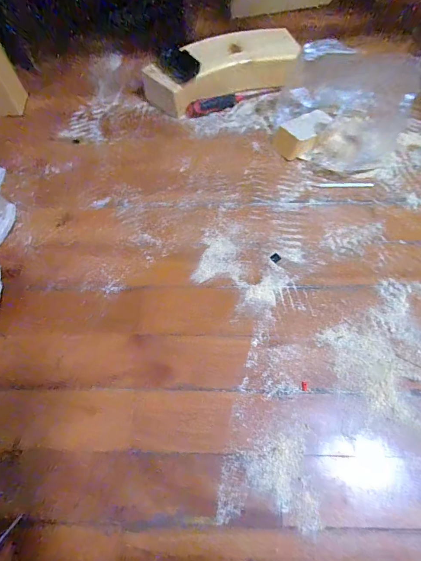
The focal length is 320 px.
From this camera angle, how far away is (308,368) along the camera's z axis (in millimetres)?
521

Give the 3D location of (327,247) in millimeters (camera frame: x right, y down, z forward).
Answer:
(217, -60, 610)

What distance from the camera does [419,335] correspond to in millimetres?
537

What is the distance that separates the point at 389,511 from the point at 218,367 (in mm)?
308

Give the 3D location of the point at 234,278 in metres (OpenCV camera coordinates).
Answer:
(0.043, -0.002, 0.585)

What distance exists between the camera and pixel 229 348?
1.762ft

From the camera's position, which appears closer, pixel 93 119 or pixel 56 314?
pixel 56 314

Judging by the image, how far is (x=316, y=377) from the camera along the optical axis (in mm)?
515

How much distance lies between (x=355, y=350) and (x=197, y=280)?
292 mm

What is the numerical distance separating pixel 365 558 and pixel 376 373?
0.250 metres

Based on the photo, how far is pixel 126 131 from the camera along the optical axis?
743mm

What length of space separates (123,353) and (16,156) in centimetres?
49.7

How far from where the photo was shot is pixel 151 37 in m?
0.772

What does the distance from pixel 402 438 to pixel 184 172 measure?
611mm

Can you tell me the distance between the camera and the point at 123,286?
1.913ft

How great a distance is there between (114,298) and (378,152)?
0.598 meters

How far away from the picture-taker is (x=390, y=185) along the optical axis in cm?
66.6

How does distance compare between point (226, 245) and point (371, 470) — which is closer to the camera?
point (371, 470)

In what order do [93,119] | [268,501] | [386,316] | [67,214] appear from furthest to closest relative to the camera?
[93,119], [67,214], [386,316], [268,501]

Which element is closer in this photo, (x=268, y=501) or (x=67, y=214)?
(x=268, y=501)

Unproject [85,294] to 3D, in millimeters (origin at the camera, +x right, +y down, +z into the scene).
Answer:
(-229, 26, 578)

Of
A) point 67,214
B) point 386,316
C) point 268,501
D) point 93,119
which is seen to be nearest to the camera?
point 268,501

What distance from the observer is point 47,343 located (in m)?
0.545
